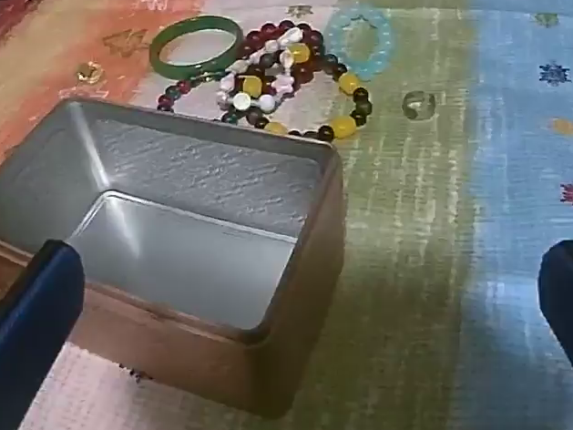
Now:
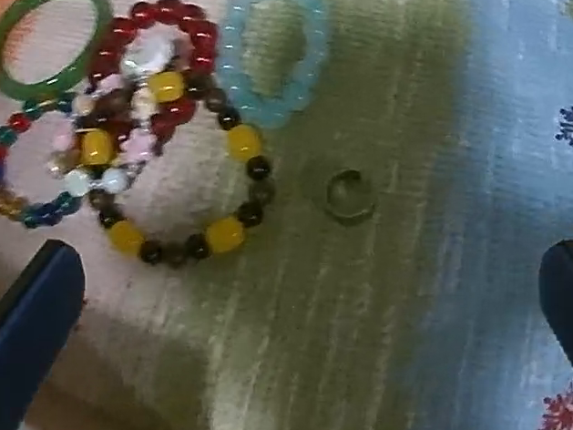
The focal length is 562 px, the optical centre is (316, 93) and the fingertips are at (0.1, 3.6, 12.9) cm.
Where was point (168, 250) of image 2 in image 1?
[306, 135]
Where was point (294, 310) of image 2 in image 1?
[393, 159]
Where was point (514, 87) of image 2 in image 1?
[508, 57]
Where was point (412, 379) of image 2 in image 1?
[474, 188]
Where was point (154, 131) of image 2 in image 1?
[292, 76]
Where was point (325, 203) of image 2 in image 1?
[403, 112]
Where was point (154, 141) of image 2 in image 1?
[293, 81]
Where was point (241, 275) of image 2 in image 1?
[356, 147]
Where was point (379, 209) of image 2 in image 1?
[437, 112]
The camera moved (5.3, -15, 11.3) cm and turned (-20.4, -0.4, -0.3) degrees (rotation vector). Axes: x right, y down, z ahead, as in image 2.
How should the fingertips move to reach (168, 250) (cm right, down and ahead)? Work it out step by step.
Same point in image 1: (306, 135)
Lens distortion: small
Without the rotation = (306, 135) rotated by (20.4, 0.4, 0.3) degrees = (310, -70)
Parallax in y = -70 - 250 = -320 px
Pixels from centre = -70 - 93 = -163 px
Depth = (focal length × move down - pixels from centre × move ahead) / parallax = (562 × (-15) - (-163) × 11.3) / (-320) = (-8430 - (-1841.9)) / (-320) = -6588.1 / (-320) = 20.6 cm
Right of the camera ≈ -5.7 cm
Down from the camera ≈ 6.1 cm
Offset = (right, down, depth) - fingertips = (-5.7, 6.1, 20.6) - (0.1, 3.6, 12.9) = (-5.8, 2.5, 7.7) cm
Between the fingers? no
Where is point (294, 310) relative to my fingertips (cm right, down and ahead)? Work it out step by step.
Same point in image 1: (393, 159)
Lens distortion: significant, but it mostly cancels in the depth
Without the rotation = (393, 159) rotated by (20.4, 0.4, 0.3) degrees = (399, -44)
Parallax in y = -44 - 310 = -354 px
Pixels from centre = -44 - 93 = -137 px
Depth = (focal length × move down - pixels from centre × move ahead) / parallax = (562 × (-15) - (-137) × 11.3) / (-354) = (-8430 - (-1548.1)) / (-354) = -6881.9 / (-354) = 19.4 cm
Right of the camera ≈ -0.8 cm
Down from the camera ≈ 7.9 cm
Offset = (right, down, depth) - fingertips = (-0.8, 7.9, 19.4) - (0.1, 3.6, 12.9) = (-0.9, 4.3, 6.5) cm
Between the fingers? no
